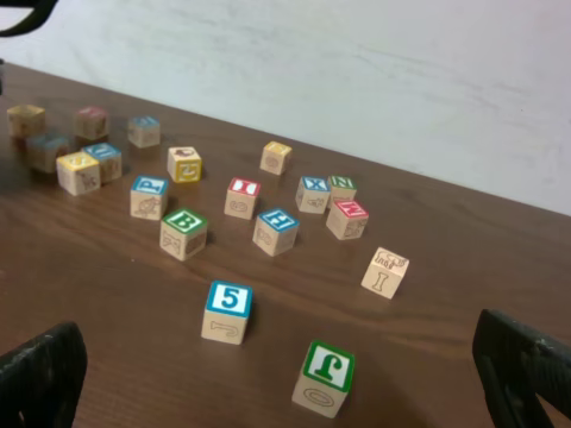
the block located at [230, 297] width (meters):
0.030
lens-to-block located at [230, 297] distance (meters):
0.275
